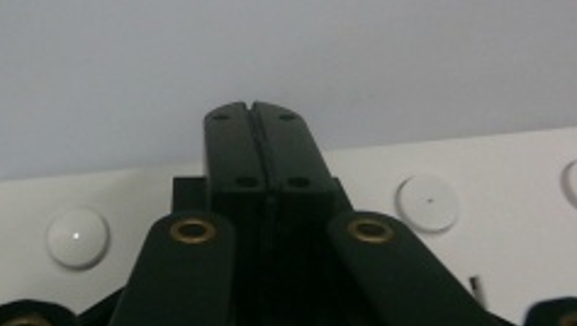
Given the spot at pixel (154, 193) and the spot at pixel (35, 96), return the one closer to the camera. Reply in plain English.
The spot at pixel (154, 193).
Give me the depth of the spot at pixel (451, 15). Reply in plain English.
19.8cm or so.
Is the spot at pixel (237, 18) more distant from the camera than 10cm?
yes
